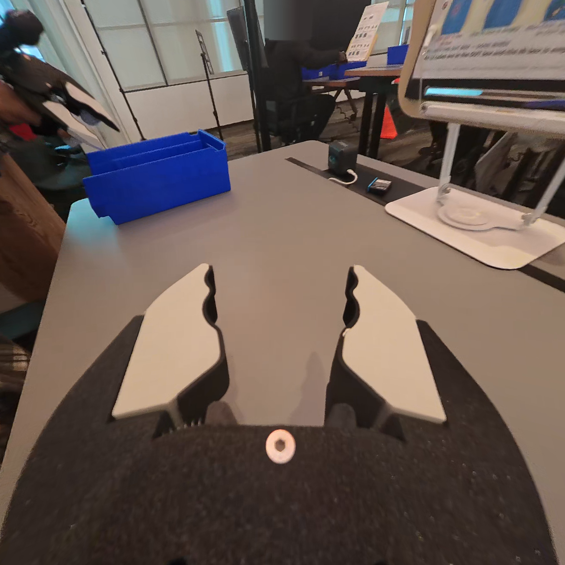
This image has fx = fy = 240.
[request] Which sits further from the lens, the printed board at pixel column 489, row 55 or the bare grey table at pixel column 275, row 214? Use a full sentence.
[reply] Between the bare grey table at pixel column 275, row 214 and the printed board at pixel column 489, row 55, the object deeper in the scene is the bare grey table.
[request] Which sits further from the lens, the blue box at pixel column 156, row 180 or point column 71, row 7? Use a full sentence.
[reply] Between point column 71, row 7 and the blue box at pixel column 156, row 180, the object deeper in the scene is point column 71, row 7.
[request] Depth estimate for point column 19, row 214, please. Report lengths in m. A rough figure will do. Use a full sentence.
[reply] The depth of point column 19, row 214 is 0.60 m.
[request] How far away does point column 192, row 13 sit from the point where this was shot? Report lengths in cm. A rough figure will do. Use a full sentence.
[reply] Seen from the camera, point column 192, row 13 lies at a depth of 367 cm.
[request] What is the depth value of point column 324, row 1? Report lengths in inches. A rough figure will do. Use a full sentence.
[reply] In this image, the depth of point column 324, row 1 is roughly 126 in.
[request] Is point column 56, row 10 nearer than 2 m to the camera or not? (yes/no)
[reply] no
